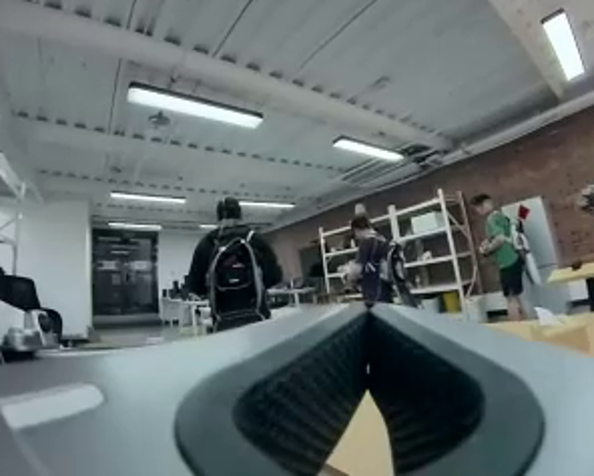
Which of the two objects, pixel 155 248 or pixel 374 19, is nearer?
pixel 374 19

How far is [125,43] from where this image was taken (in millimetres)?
1867

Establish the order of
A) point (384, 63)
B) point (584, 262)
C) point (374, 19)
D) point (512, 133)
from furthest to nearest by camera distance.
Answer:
point (512, 133)
point (584, 262)
point (384, 63)
point (374, 19)

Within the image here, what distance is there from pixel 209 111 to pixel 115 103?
3.836 ft

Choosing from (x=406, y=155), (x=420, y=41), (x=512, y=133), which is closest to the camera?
(x=420, y=41)

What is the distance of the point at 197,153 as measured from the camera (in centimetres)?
394.2

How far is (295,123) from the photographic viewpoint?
3.362m

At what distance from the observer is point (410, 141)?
382.3 centimetres

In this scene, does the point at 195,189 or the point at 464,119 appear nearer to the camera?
the point at 464,119

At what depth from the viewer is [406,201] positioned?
492.5cm

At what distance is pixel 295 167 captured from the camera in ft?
15.182

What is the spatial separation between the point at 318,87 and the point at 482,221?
301.4 cm

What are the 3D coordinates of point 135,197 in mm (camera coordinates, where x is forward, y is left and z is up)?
(4813, 2617, 540)

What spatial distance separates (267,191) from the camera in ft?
17.420

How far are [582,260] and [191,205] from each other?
5.882 m

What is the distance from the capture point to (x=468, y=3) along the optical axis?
1536 mm

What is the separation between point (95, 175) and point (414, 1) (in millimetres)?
5091

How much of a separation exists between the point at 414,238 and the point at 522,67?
280.0 centimetres

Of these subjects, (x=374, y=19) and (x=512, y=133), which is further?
(x=512, y=133)

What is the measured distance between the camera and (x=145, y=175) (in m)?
4.638

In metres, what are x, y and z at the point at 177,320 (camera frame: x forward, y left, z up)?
(4.853, 1.853, -1.302)

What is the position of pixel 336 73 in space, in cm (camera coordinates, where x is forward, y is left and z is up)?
(249.3, -31.5, 150.6)

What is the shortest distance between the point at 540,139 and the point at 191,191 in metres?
5.515
